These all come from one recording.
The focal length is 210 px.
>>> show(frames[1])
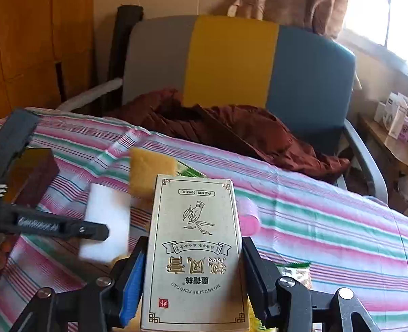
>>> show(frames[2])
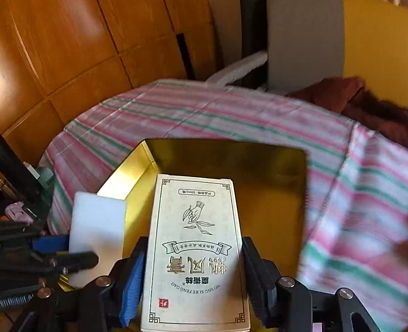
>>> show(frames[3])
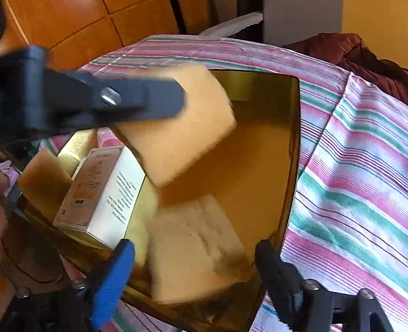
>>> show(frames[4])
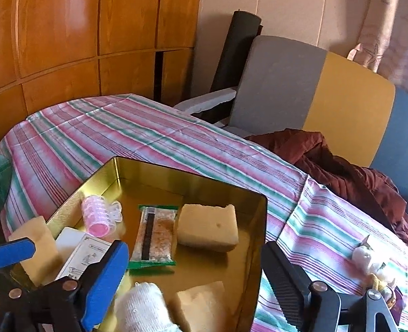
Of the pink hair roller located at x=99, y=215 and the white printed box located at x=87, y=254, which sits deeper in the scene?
pink hair roller
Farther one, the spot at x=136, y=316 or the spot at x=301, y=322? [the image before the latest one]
spot at x=136, y=316
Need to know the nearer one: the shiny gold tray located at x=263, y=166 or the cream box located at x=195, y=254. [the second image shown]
cream box
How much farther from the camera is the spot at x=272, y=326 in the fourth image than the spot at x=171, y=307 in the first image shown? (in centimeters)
11.3
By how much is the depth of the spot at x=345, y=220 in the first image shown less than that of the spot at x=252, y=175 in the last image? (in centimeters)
12.0
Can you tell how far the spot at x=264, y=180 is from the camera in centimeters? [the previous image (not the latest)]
20.4
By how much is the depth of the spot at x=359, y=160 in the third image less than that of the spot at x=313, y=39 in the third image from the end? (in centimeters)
49.4
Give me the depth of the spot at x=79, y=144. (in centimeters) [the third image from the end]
55.0
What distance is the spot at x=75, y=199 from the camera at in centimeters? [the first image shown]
30.1
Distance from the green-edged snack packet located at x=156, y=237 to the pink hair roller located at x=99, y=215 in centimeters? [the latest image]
8.8
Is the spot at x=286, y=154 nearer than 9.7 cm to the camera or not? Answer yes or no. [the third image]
no
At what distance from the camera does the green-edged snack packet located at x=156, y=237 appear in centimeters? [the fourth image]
26.0
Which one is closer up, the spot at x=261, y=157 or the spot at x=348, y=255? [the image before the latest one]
spot at x=348, y=255
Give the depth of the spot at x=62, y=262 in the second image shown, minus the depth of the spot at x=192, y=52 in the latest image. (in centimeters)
-119.9
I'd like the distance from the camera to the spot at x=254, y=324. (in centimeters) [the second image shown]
15.6
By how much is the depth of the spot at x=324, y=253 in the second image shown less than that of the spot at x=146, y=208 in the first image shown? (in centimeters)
9.5
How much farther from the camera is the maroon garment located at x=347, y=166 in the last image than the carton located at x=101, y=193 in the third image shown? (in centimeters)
35.0
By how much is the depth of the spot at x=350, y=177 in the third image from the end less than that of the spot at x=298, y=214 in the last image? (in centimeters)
9.5
